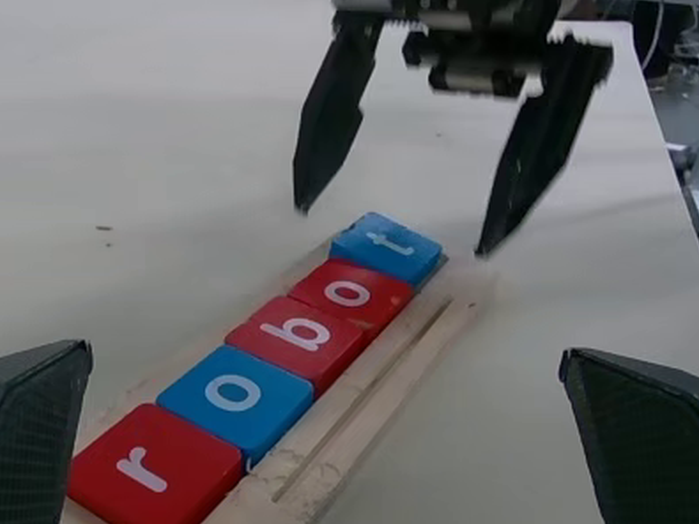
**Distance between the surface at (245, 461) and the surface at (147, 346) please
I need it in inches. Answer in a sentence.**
Measured point to point, the surface at (245, 461) and the surface at (147, 346) are 3 inches apart.

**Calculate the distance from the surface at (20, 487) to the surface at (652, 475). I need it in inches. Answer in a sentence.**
The surface at (652, 475) lies at a distance from the surface at (20, 487) of about 3 inches.

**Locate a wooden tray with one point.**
(298, 491)

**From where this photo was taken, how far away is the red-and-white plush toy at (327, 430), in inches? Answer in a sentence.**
I don't see the red-and-white plush toy anywhere in the frame.

